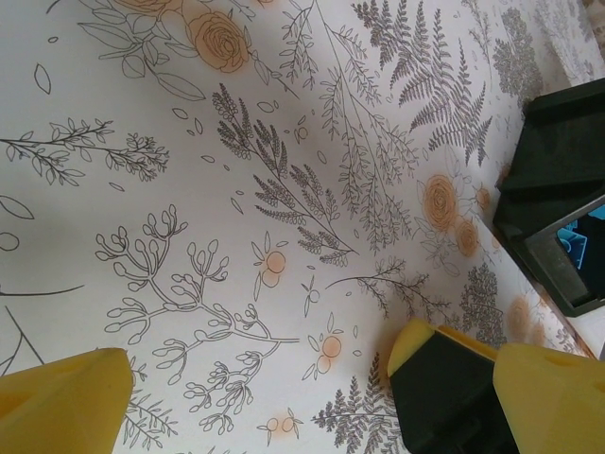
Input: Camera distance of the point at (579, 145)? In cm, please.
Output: 26.4 cm.
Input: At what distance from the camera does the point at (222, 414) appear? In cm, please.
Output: 16.0 cm.
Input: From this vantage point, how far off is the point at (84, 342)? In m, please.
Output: 0.131 m.
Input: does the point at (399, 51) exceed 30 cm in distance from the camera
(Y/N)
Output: N.
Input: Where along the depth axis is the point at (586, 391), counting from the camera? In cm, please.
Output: 6.6 cm.
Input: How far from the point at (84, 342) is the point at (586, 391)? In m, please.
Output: 0.146 m.
